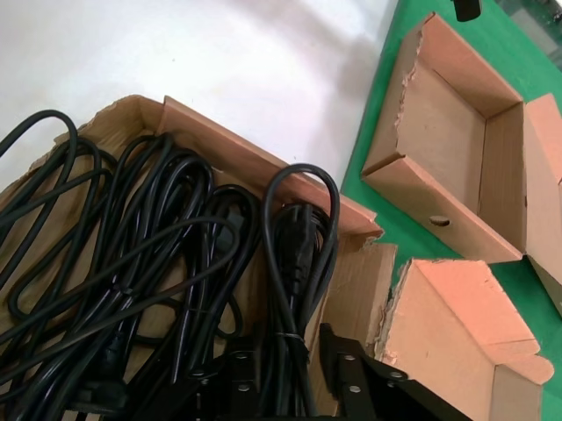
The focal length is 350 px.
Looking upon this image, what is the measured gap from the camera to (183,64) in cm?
30.2

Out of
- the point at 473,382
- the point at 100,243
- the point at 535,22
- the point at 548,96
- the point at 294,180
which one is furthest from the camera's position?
the point at 535,22

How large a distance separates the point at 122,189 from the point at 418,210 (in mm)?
259

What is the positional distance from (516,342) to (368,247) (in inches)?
6.66

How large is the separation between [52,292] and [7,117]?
0.410 feet

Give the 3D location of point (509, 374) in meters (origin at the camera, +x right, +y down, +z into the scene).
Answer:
(0.225, 0.161, 0.337)

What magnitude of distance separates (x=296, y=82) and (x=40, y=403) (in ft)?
1.072

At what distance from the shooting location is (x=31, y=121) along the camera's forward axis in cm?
18.5

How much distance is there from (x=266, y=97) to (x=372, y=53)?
19.9cm

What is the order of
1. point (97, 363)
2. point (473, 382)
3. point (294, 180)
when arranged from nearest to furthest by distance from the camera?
point (97, 363) → point (294, 180) → point (473, 382)

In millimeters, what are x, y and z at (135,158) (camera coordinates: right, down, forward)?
(-100, -37, 234)

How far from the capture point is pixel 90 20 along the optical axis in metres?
0.274

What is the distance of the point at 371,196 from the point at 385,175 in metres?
0.027

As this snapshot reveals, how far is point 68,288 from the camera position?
7.87 inches

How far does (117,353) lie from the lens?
0.183 m

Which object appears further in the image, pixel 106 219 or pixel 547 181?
pixel 547 181

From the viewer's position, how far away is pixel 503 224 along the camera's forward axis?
372 millimetres

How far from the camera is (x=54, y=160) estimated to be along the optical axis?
0.640 feet

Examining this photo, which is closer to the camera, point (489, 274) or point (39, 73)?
point (39, 73)

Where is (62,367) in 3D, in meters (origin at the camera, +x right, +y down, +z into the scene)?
(-0.106, 0.076, 0.165)

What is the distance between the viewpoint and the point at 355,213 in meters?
0.259

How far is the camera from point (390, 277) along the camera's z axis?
0.884ft

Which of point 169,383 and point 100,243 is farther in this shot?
point 100,243
